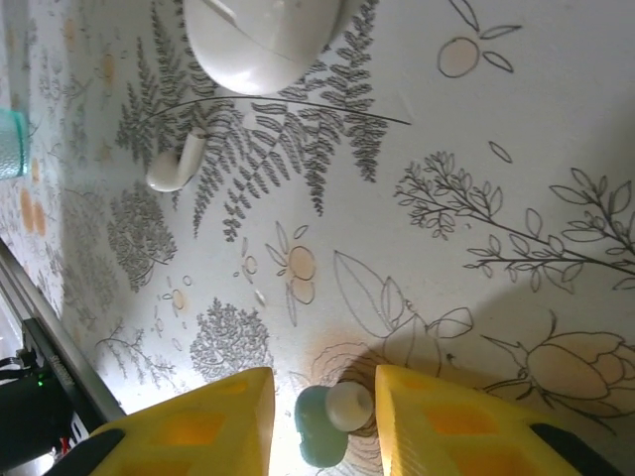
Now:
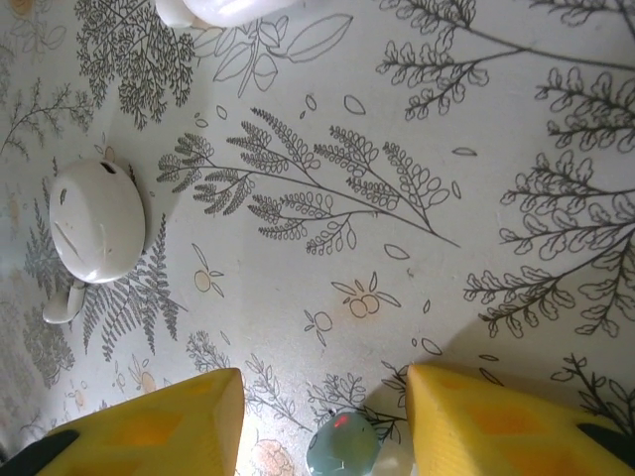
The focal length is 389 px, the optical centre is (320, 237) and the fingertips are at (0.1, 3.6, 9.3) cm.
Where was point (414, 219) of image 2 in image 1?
out of view
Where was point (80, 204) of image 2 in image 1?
out of view
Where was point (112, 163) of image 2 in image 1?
out of view
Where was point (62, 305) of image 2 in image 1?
[172, 166]
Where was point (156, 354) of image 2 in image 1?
[324, 214]
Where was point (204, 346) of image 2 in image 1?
[441, 179]
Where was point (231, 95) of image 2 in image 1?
out of view
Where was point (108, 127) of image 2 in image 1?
out of view
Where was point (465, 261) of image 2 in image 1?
out of view
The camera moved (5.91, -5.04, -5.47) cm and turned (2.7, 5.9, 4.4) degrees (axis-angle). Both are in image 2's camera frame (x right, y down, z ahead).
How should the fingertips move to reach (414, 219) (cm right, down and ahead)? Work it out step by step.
In image 1: out of view, so can't triangulate
Depth by eye ≈ 8.9 cm
Right of the camera = (x - centre x) * depth / focal length = (414 - 320) * 8.9 / 389 = 2.2 cm
Down from the camera = (y - centre y) * depth / focal length = (219 - 237) * 8.9 / 389 = -0.4 cm
Offset = (right, down, depth) - fingertips = (2.2, -0.4, 8.9) - (0.1, 3.6, 9.3) = (2.1, -4.0, -0.4) cm
Between the fingers? no
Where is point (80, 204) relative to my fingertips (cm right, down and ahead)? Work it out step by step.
In image 1: out of view, so can't triangulate
Depth by eye ≈ 14.0 cm
Right of the camera = (x - centre x) * depth / focal length = (80 - 320) * 14.0 / 389 = -8.6 cm
Down from the camera = (y - centre y) * depth / focal length = (204 - 237) * 14.0 / 389 = -1.2 cm
Offset = (right, down, depth) - fingertips = (-8.6, -1.2, 14.0) - (0.1, 3.6, 9.3) = (-8.7, -4.8, 4.7) cm
Between the fingers? no
